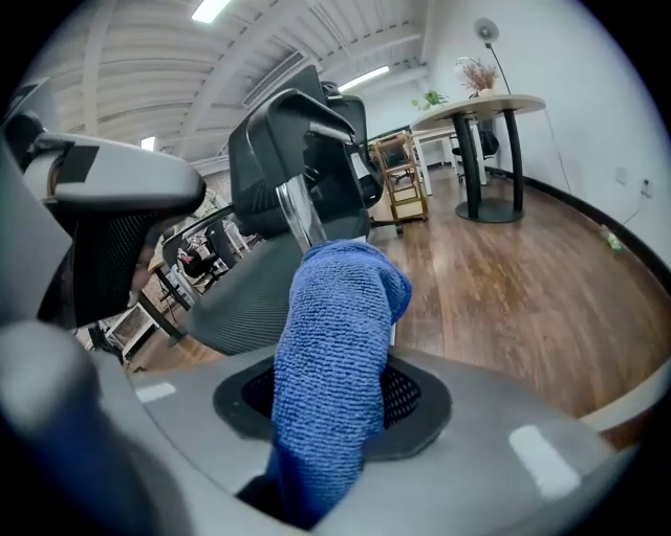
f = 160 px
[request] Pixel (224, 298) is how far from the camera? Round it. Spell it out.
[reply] thirty-one centimetres
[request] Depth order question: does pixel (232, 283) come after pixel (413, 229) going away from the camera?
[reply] no
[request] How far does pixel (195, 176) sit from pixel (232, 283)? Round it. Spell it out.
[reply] thirty-seven centimetres
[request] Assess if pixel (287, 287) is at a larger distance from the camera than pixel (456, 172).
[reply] no
